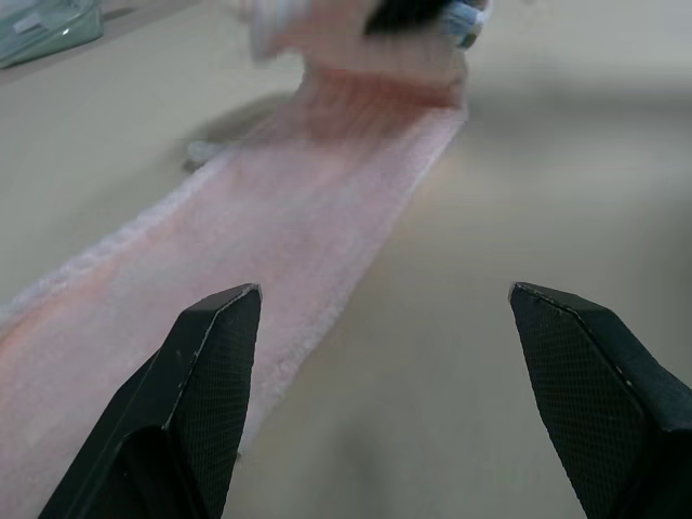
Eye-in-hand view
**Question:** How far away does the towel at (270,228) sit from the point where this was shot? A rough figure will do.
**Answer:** 8 inches

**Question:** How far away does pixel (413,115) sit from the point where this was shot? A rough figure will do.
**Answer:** 11 inches

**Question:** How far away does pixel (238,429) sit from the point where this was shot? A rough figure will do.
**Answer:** 3 inches

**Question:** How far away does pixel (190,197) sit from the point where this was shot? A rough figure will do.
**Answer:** 9 inches

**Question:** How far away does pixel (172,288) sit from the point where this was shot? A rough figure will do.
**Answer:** 7 inches

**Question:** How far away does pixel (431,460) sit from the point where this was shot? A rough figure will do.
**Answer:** 5 inches

